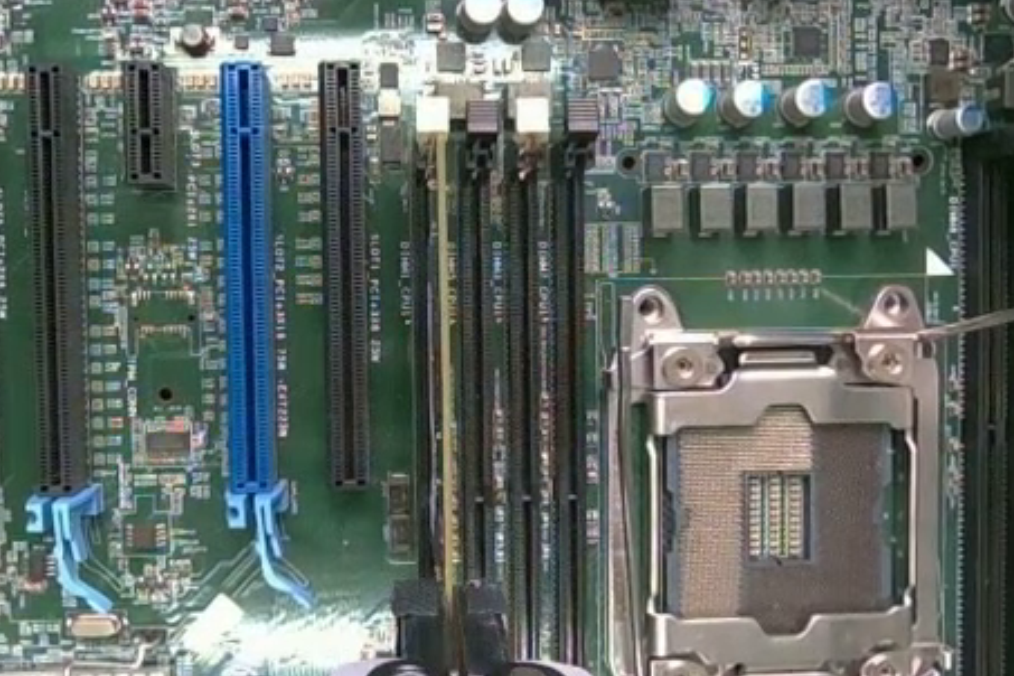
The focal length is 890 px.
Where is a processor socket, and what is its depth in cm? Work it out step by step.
Position in the image: (773, 504)
Endpoints: (609, 511), (939, 511)
Span in the image = 939 − 609 = 330 px
Real span ≈ 7.6 cm
Distance from the camera = focal length × real span ÷ span in the image = 890 × 7.6 ÷ 330 = 20.5 cm
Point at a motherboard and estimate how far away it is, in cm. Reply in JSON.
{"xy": [435, 220], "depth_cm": 19.0}
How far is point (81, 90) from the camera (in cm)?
19.2
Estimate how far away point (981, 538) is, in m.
0.201
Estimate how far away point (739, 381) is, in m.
0.193
